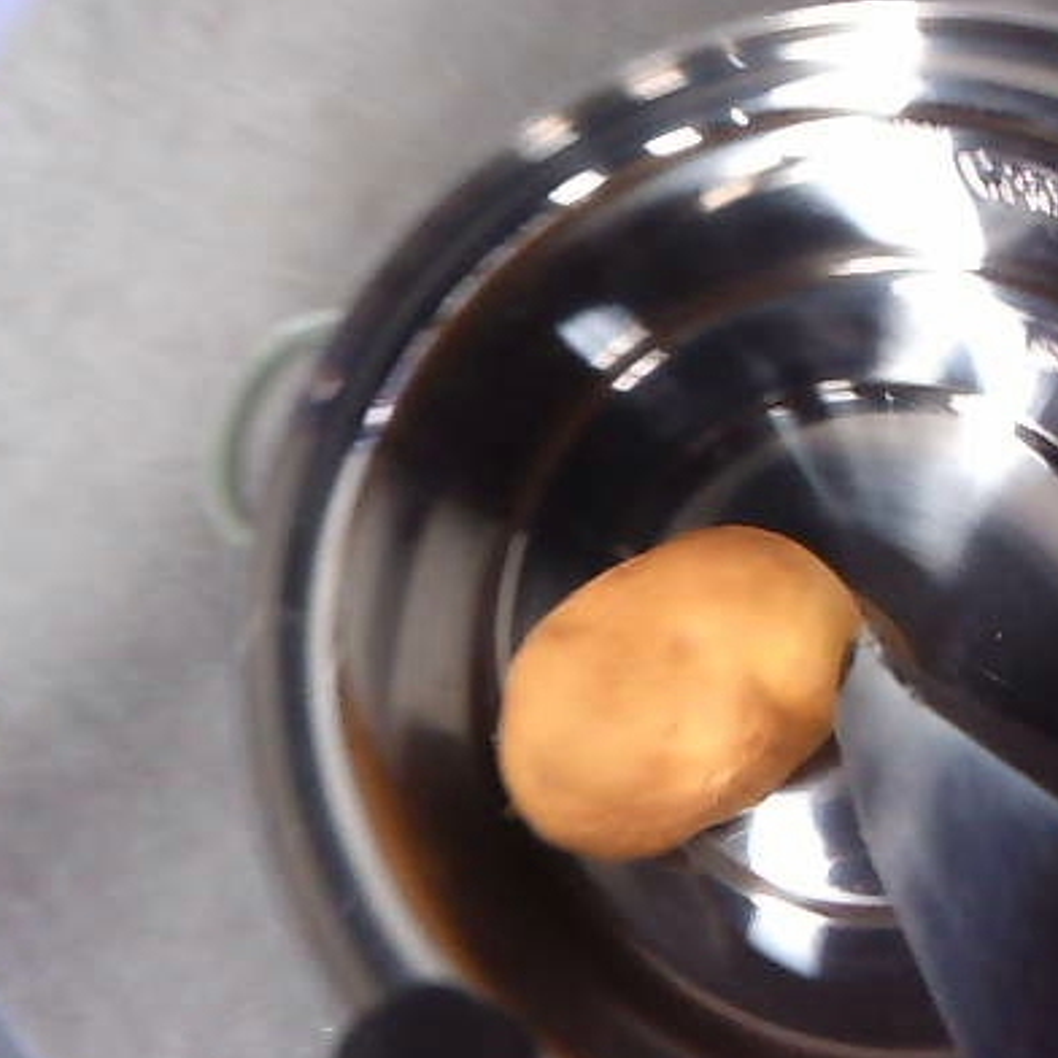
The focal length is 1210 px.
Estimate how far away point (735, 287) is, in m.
0.304
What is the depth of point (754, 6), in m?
0.429
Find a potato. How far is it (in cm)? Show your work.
Location: (678, 689)
Edges: (502, 778), (854, 602)
Size in pixels = sqrt((854 - 502)**2 + (778 - 602)**2) = 394 px
True size ~ 8.9 cm
Distance from the camera = focal length * true size / size in pixels = 1210 * 8.9 / 394 = 27.3 cm
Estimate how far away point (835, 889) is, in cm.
29.1
